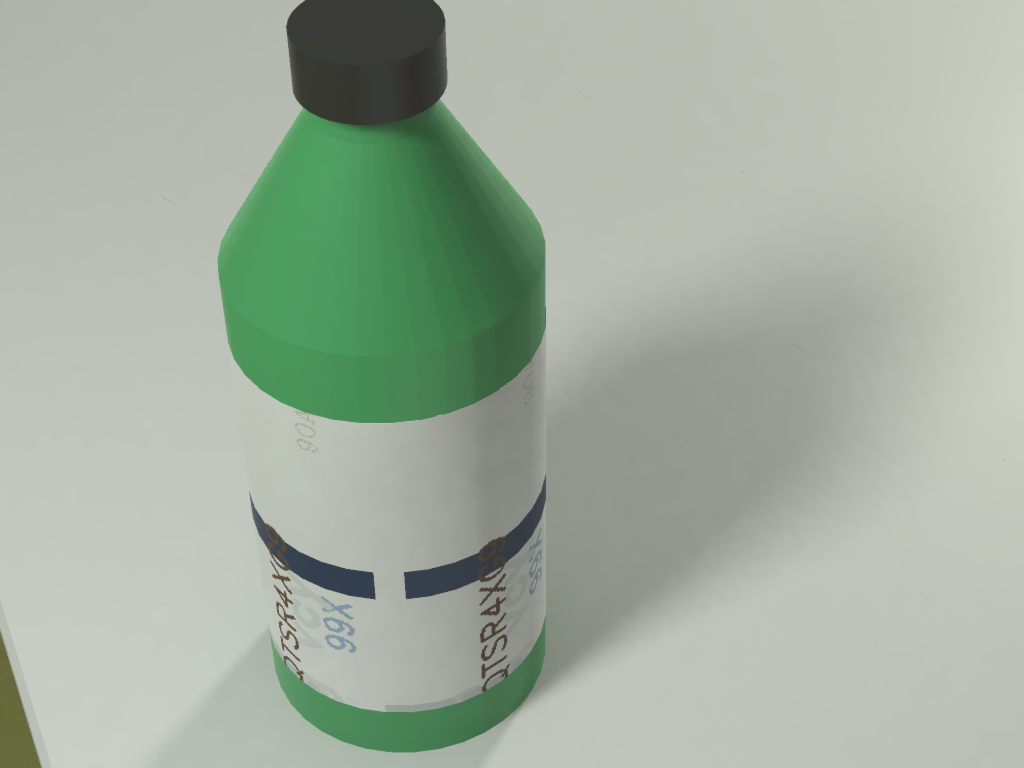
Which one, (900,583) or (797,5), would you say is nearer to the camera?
(900,583)

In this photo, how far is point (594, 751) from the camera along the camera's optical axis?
0.45 meters

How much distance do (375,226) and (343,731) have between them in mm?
142

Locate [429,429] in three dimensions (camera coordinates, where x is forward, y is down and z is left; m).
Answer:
(0.384, 0.009, 0.017)

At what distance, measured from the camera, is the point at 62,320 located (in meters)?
0.57

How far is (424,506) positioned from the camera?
1.303ft

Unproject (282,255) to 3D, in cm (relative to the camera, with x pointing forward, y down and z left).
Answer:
(37.2, -2.5, 4.5)

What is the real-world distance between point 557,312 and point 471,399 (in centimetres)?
19.3

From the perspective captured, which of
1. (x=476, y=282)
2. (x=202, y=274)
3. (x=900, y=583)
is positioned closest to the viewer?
(x=476, y=282)

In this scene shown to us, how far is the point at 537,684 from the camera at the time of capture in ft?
1.53

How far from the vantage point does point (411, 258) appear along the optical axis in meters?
0.37

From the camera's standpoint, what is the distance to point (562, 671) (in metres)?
0.47

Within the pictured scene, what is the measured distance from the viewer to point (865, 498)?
51.2cm

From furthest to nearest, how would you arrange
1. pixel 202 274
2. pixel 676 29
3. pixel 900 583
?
pixel 676 29
pixel 202 274
pixel 900 583

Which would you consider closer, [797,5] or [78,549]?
[78,549]

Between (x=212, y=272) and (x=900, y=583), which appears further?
(x=212, y=272)

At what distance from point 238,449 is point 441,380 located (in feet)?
0.55

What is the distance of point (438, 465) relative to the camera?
0.39 m

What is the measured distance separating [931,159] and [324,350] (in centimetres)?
32.2

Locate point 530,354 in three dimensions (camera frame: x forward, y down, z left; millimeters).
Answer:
(394, -6, -4)

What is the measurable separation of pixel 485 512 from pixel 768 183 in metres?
0.25

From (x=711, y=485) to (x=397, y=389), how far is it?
0.536 feet

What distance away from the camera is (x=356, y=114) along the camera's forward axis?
35.5cm
